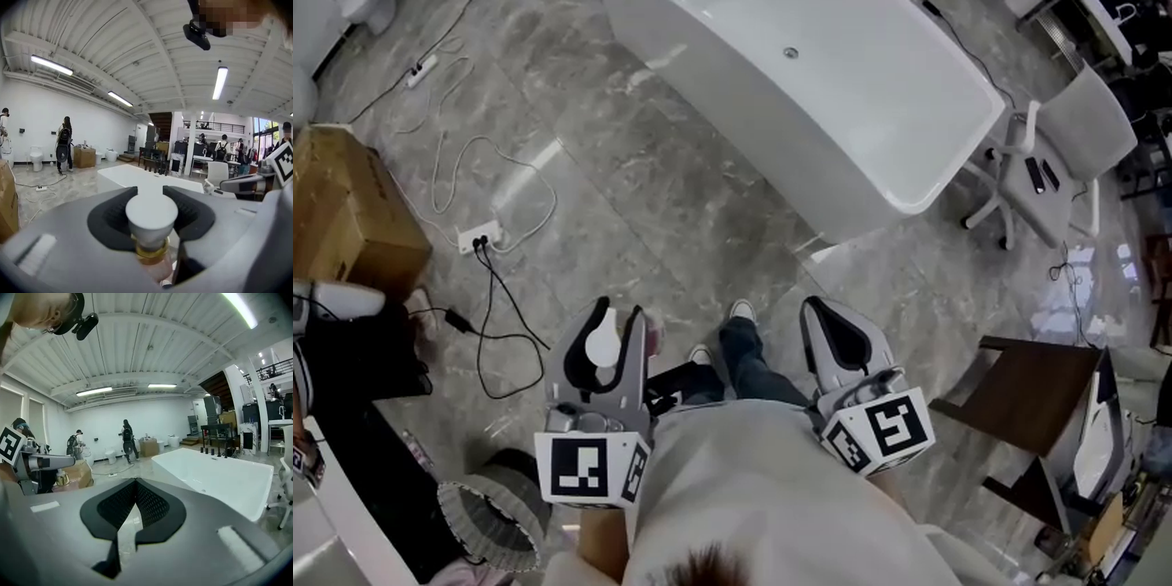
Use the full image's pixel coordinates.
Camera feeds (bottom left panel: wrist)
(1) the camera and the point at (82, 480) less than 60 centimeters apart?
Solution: No.
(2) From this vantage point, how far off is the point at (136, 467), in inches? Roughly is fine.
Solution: 100 inches.
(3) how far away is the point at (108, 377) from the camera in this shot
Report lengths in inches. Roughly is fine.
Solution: 79 inches.
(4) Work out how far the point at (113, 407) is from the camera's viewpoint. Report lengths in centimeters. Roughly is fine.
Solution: 359 centimeters.
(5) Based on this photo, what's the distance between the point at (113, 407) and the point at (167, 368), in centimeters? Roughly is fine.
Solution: 269 centimeters.
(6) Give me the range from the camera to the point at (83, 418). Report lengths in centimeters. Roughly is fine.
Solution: 323 centimeters.
